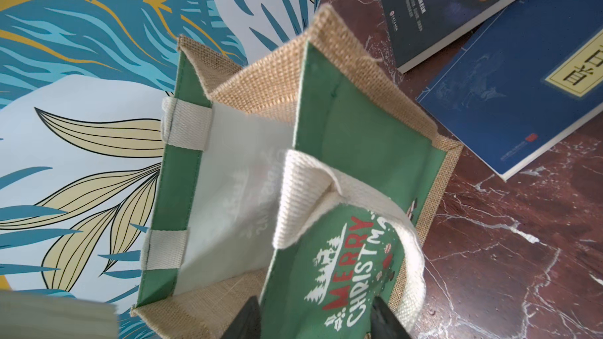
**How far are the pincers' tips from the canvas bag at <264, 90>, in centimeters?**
10.9 centimeters

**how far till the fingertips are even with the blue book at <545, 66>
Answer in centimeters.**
16.3 centimeters

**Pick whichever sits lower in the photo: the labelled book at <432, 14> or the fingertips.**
The fingertips

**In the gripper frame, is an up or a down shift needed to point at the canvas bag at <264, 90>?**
Up

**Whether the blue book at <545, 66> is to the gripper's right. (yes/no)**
Yes

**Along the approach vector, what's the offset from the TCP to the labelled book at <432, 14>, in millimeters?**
261 millimeters

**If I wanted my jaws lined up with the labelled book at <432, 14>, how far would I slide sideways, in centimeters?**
14.1 centimeters to the right

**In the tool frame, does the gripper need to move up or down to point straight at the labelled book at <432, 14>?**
Up

